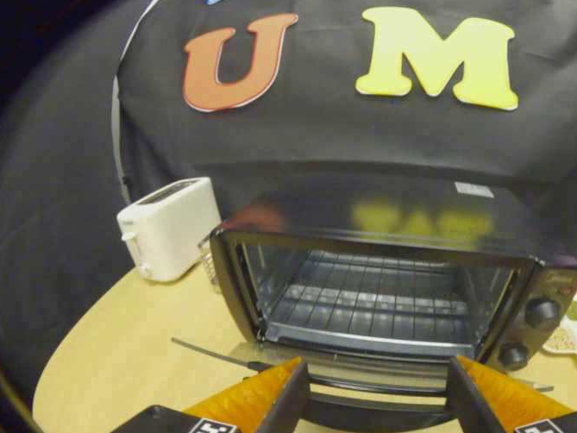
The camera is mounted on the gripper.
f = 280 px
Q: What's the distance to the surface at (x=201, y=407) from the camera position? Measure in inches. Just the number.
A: 3.3
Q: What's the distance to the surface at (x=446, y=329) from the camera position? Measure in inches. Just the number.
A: 10.3
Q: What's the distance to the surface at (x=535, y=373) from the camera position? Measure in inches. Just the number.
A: 7.4
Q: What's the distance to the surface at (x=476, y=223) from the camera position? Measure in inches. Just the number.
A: 8.5
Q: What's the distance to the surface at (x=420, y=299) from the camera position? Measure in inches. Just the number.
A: 12.8
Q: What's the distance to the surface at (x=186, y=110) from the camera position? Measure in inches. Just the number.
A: 26.9
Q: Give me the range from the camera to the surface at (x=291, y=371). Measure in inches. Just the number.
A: 5.0
